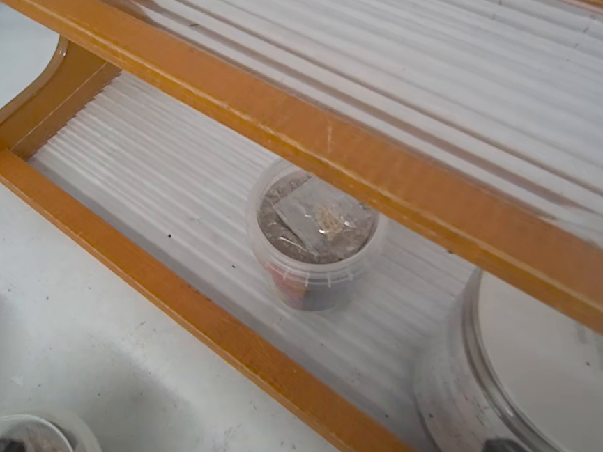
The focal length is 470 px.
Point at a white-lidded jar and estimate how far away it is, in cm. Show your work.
Location: (309, 286)
Opposite edges: (248, 209), (362, 275)
Apparent size = sqrt((362 - 248)**2 + (275 - 209)**2) = 132 px
Real size ~ 6.3 cm
Distance from the camera = focal length * real size / apparent size = 470 * 6.3 / 132 = 22.4 cm
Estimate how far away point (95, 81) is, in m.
0.40
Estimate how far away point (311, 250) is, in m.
0.22
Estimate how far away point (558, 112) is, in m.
0.16
